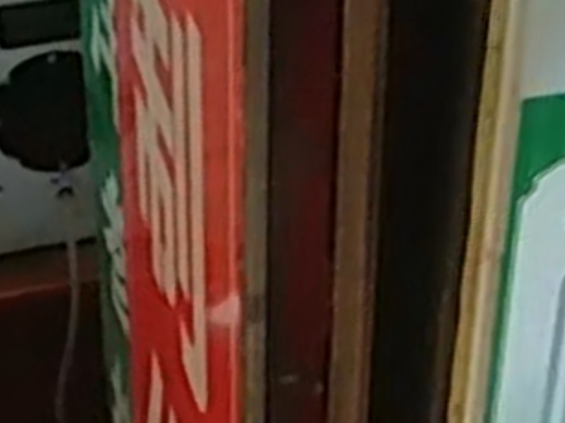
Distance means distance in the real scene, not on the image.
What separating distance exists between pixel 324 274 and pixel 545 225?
101mm

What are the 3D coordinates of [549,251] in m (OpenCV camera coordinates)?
(0.096, 0.014, 0.494)

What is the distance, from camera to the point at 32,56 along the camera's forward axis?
1.358 metres

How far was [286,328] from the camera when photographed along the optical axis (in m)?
0.566

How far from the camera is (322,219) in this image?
0.536 meters

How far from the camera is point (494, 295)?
0.498 metres

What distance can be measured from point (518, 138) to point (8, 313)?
1.141 m

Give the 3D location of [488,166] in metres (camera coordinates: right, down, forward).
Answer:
(0.071, -0.016, 0.469)

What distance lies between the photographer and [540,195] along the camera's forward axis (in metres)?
0.477

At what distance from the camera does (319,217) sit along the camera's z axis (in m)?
0.536

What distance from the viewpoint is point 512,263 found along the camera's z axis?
0.492 metres

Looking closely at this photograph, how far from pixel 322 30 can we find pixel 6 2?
89.5cm

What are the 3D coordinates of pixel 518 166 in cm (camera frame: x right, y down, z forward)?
(8.1, -1.6, 46.8)

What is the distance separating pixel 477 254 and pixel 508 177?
0.120 feet

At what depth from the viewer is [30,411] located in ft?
5.036

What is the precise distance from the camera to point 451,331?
519 millimetres
